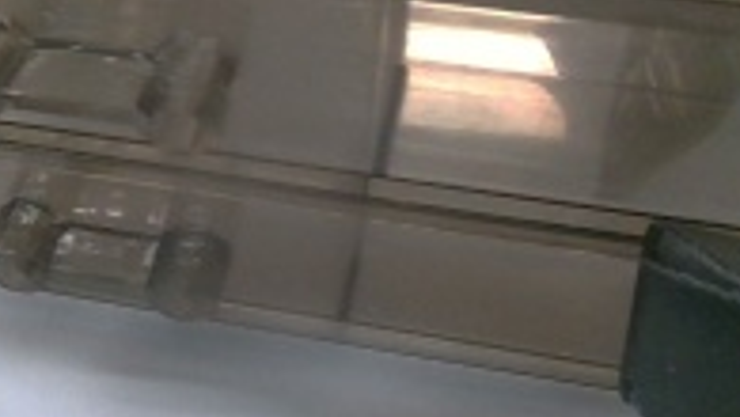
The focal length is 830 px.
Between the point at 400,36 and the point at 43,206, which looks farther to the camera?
the point at 43,206

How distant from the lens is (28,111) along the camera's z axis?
91 millimetres

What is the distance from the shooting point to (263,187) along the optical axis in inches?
4.28

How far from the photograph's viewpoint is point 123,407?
11.9 cm

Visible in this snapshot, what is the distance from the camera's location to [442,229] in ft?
0.37

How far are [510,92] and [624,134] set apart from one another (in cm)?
1.4

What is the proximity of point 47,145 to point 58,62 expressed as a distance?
19 mm

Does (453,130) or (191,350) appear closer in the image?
(453,130)

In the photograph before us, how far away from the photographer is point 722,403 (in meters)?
0.09

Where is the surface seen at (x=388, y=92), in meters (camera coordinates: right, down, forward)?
(0.002, -0.013, 0.096)

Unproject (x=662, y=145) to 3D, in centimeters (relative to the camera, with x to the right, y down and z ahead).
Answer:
(3.2, -0.7, 10.0)

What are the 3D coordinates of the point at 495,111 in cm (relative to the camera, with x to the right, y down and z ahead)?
(1.4, -1.1, 9.8)

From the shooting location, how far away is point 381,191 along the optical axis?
0.11 meters

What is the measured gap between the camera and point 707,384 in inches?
3.45

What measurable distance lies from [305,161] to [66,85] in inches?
1.23

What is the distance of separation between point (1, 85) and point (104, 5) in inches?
0.58

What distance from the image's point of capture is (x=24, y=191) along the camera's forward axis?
11.2 cm

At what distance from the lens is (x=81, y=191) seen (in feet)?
0.36

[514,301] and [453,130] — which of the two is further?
[514,301]

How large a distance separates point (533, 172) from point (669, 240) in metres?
0.02
